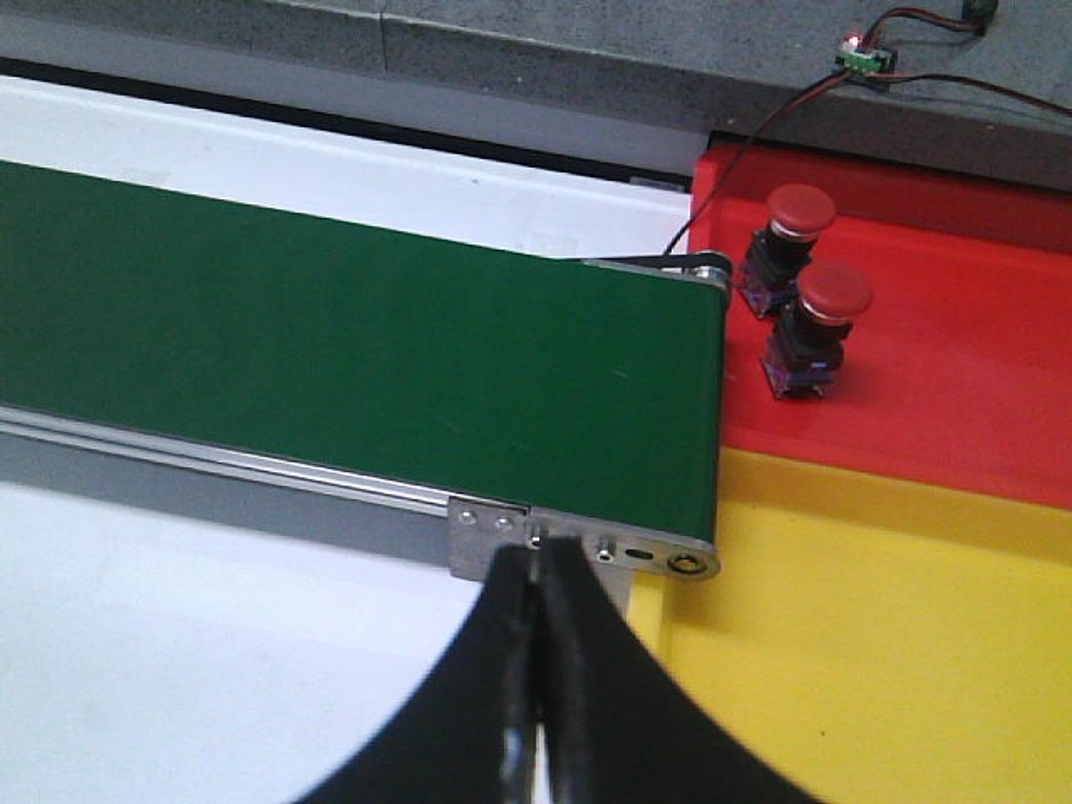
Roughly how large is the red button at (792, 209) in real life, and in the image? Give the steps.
Real size ≈ 3.5 cm
Edges: (769, 209), (834, 209)
Size in pixels = 834 − 769 = 65 px
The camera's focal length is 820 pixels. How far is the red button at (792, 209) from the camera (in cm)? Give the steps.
Distance = focal length × real size / size in pixels = 820 × 3.5 / 65 = 44.2 cm
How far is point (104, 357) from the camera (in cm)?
37.2
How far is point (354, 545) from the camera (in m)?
0.401
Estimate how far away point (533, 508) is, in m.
0.339
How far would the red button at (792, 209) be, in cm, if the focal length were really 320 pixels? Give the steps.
Distance = focal length × real size / size in pixels = 320 × 3.5 / 65 = 17.2 cm
